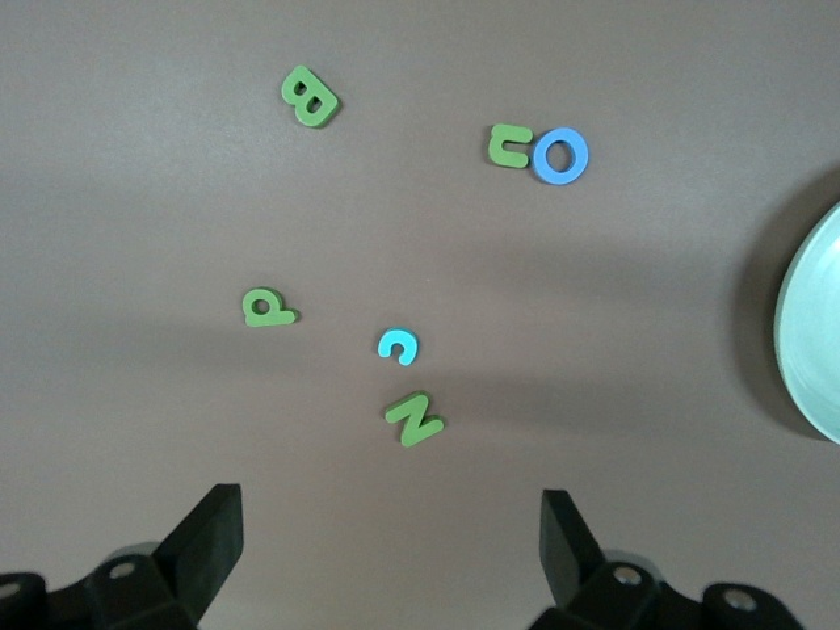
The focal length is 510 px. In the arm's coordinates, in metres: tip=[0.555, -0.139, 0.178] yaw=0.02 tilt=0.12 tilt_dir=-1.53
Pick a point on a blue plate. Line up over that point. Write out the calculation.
Blue plate: at (809, 295)
Where the gripper would land: (407, 359)
Gap right in the picture ~ 0.262 m
Gap up in the picture ~ 0.036 m
Picture right, in the arm's axes = (cos(yaw), sin(yaw)) = (cos(0.02), sin(0.02)) = (1.000, 0.020)
Picture up, in the arm's axes = (-sin(yaw), cos(yaw)) = (-0.020, 1.000)
Move = gap right * picture right + gap up * picture up = 0.262 * (1.000, 0.020) + 0.036 * (-0.020, 1.000) = (0.261, 0.041) m
New position = tip + move = (0.555, -0.139) + (0.261, 0.041) = (0.816, -0.098) m
Distance to move = sqrt(0.261**2 + 0.041**2) = 0.264 m
Already lined up (within 0.02 m)? 0.264 >= 0.02, so no
